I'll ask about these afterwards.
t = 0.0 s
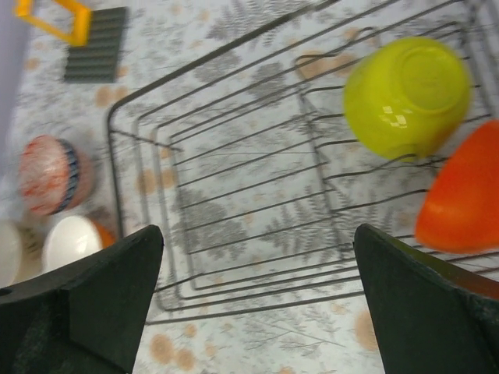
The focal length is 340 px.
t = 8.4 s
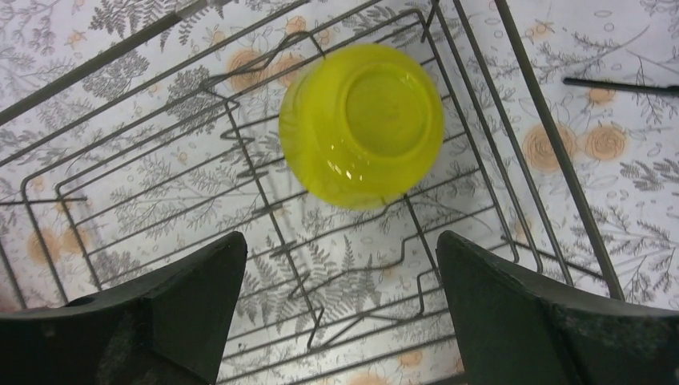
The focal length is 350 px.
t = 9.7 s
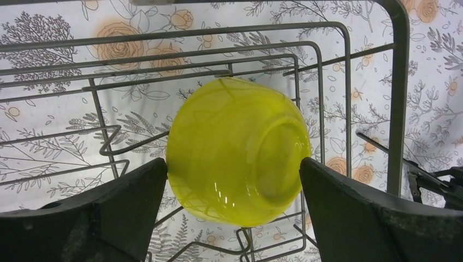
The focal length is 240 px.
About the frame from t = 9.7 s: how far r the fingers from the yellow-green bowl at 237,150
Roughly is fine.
2 cm
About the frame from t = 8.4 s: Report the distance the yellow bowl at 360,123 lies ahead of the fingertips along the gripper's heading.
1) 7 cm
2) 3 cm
1
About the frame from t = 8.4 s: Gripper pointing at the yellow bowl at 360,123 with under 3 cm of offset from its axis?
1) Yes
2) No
1
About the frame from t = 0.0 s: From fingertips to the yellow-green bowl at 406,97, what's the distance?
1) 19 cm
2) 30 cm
1
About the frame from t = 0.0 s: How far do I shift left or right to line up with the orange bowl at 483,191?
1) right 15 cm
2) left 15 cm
1
